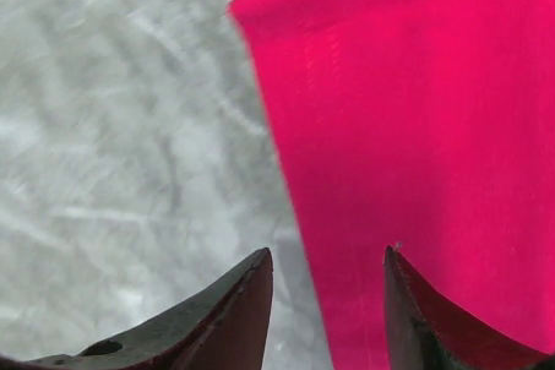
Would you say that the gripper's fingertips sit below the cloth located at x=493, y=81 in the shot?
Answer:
Yes.
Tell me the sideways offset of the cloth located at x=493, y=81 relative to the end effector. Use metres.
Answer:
Approximately 0.05 m right.
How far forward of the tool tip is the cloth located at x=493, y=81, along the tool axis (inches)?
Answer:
It's 1 in.
